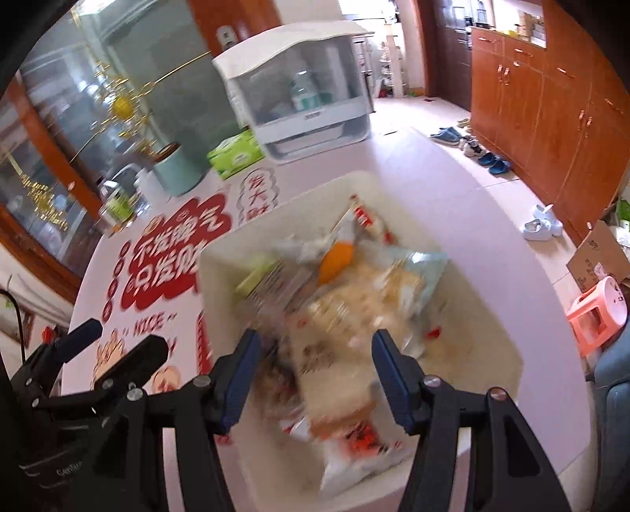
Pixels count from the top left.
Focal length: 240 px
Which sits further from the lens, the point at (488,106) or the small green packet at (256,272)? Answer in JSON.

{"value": "point at (488,106)"}

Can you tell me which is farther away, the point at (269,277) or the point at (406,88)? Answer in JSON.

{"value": "point at (406,88)"}

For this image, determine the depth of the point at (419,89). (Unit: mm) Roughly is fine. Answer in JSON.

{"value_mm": 2124}

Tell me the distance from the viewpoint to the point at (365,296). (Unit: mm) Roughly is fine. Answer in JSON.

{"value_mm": 203}

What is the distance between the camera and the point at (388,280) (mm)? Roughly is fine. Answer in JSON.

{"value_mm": 207}

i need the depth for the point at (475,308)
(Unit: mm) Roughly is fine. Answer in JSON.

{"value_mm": 172}

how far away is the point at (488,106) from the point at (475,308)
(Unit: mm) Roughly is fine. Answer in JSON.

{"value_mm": 1924}

